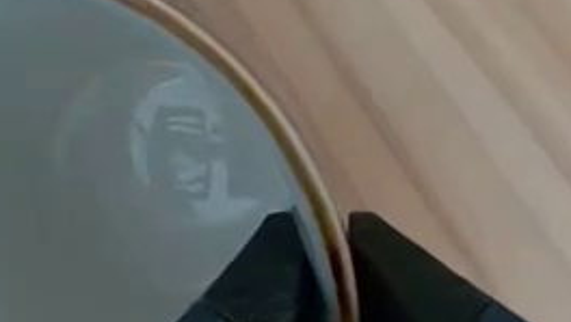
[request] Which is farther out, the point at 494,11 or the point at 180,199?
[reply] the point at 494,11
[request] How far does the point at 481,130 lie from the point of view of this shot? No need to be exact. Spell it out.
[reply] two hundred eight millimetres
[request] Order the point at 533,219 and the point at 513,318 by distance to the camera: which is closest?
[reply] the point at 513,318
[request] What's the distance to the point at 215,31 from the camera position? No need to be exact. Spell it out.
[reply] two hundred fifteen millimetres
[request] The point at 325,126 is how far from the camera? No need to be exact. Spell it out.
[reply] two hundred thirteen millimetres
